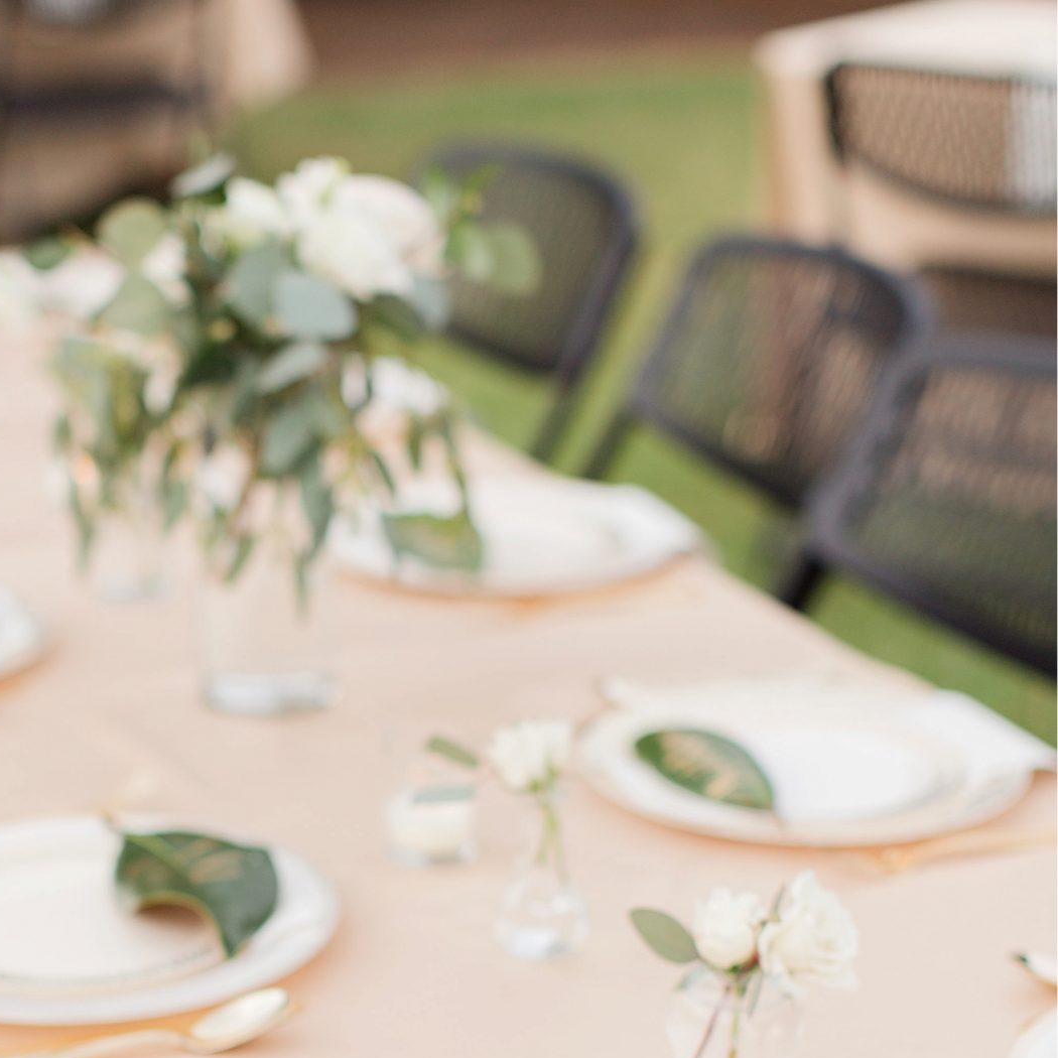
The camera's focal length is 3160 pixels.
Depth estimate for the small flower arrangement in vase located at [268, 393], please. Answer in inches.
about 71.4 in

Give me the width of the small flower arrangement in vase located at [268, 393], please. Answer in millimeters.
about 321 mm

